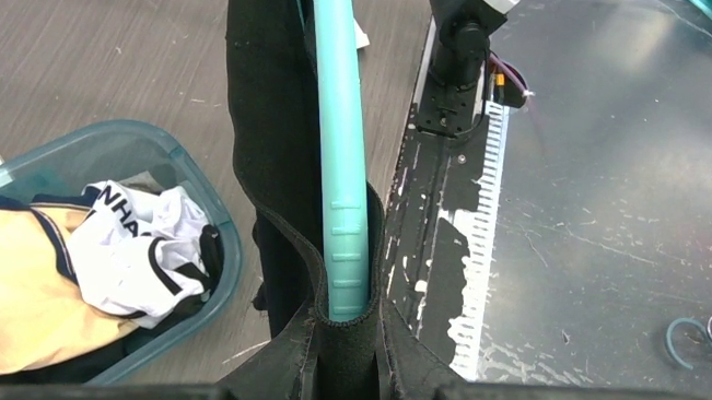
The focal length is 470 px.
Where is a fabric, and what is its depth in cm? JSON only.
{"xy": [135, 244], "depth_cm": 43.2}
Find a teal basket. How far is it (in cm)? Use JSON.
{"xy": [115, 149], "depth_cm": 50.1}
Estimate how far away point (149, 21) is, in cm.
64.5
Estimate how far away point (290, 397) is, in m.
0.07
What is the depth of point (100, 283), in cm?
42.0
